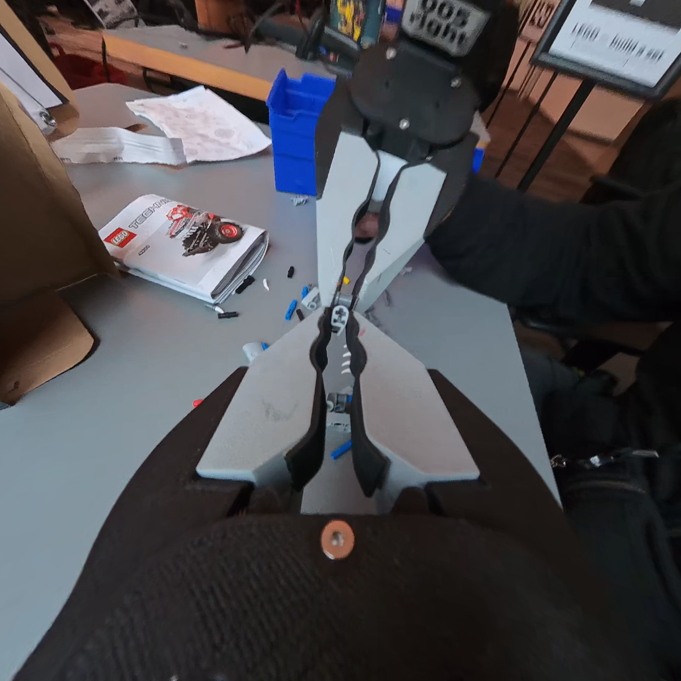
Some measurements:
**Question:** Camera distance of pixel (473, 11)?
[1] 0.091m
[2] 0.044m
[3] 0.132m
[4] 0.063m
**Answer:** 3

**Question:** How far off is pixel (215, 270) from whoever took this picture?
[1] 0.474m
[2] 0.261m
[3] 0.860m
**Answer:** 2

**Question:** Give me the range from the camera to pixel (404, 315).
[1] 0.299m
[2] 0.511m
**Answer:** 1

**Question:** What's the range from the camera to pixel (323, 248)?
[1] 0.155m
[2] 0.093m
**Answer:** 1

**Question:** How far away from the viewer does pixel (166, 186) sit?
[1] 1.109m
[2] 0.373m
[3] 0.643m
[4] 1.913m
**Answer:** 2

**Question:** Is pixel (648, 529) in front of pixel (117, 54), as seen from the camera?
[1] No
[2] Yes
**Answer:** 2

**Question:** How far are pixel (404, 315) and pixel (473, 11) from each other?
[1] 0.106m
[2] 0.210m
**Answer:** 2

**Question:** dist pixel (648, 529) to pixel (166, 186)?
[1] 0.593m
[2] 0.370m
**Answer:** 1

